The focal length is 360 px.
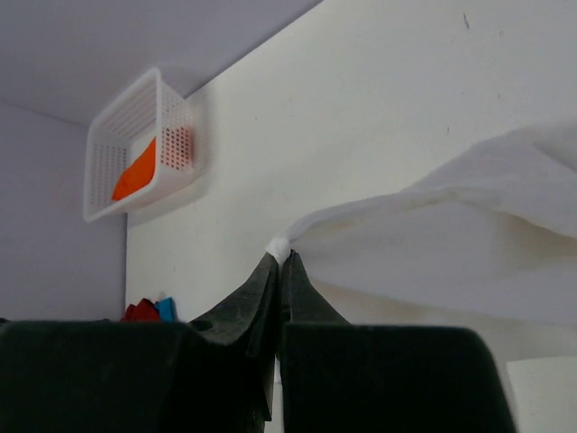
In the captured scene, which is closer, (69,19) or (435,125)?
(435,125)

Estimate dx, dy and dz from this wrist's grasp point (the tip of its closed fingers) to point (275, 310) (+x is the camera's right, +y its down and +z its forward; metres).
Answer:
(0.000, 0.005, -0.064)

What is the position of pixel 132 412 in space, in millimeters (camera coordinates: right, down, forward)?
(-13, 16, 29)

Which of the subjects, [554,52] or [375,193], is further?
[375,193]

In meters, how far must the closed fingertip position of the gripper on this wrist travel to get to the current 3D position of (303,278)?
0.041

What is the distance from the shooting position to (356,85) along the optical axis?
1.693 ft

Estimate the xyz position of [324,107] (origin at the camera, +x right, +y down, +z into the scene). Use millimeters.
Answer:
(44, -166, 550)

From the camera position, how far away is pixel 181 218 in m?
0.764

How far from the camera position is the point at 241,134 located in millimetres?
671

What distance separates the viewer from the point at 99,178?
0.885 meters

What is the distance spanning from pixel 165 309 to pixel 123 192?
0.939ft

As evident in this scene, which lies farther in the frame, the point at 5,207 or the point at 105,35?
the point at 5,207

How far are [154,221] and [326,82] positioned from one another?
1.719 ft

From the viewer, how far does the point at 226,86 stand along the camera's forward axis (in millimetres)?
722

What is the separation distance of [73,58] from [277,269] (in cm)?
76.1

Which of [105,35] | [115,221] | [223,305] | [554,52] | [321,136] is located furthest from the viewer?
[115,221]

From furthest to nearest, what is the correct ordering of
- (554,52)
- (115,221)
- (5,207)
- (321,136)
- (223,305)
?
(115,221), (5,207), (321,136), (554,52), (223,305)

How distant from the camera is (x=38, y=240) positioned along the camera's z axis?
2.542 ft

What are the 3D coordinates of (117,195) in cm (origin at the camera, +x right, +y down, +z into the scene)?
(-41.7, -4.6, 82.3)

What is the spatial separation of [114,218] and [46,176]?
7.00 inches

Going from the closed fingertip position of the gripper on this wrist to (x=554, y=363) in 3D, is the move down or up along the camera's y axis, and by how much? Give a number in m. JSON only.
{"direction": "down", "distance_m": 0.121}

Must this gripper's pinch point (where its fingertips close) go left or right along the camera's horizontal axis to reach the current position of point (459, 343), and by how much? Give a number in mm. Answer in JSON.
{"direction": "right", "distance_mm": 21}

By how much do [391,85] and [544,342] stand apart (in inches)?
13.72

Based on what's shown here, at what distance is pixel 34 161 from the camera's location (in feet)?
2.641

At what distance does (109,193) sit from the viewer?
89.2cm

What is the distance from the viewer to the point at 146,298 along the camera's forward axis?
81.3cm

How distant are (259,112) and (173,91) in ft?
0.728
